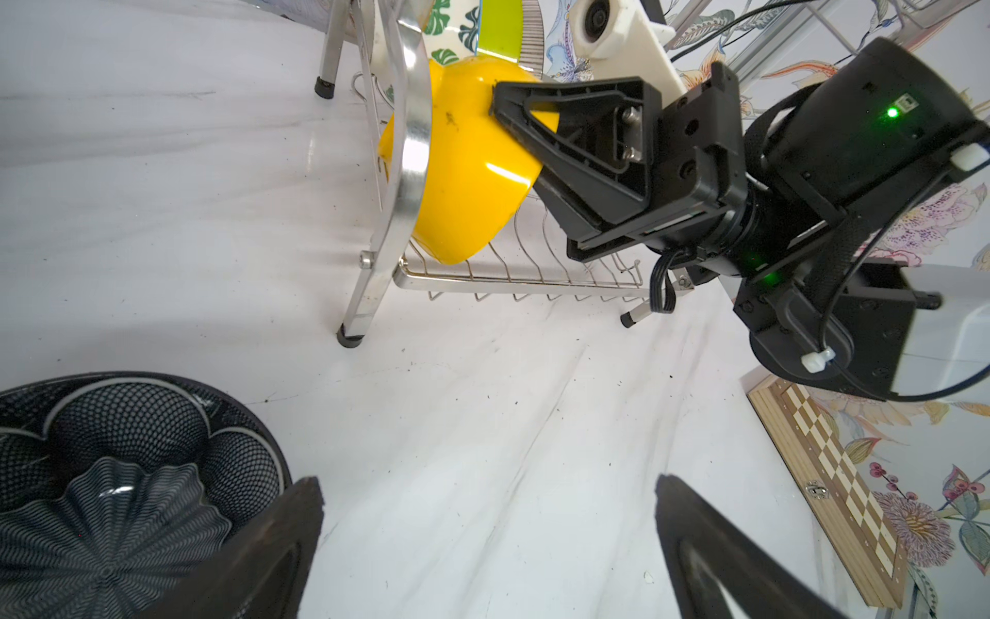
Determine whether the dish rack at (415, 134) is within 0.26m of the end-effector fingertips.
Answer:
Yes.
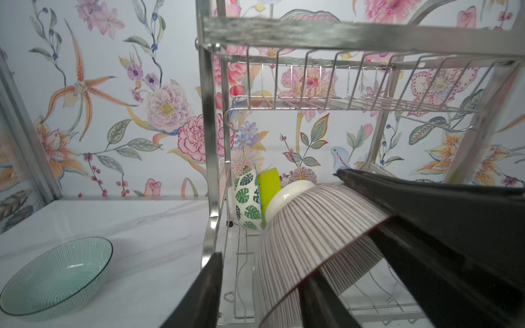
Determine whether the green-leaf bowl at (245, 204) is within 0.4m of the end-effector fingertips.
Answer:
Yes.
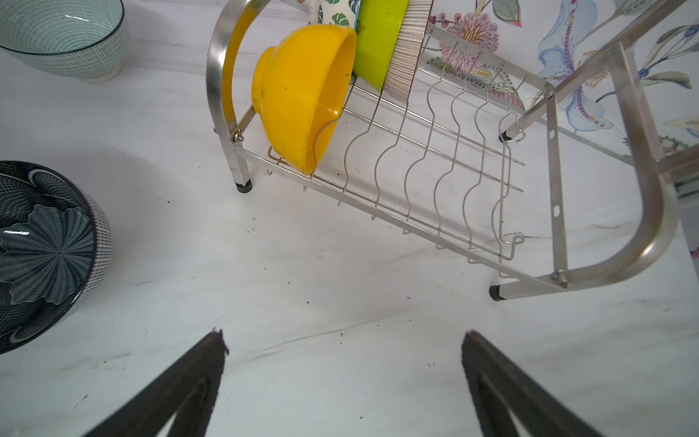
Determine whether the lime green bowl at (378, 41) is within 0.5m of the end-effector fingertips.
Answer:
Yes.
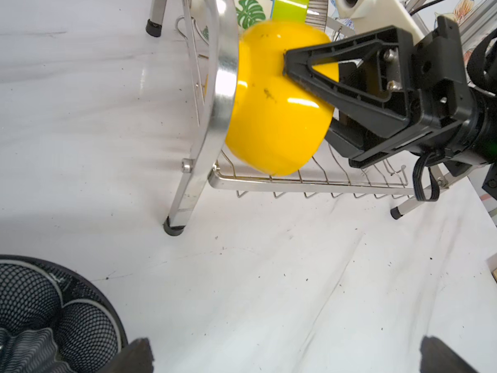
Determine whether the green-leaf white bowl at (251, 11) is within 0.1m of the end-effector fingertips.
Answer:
No.
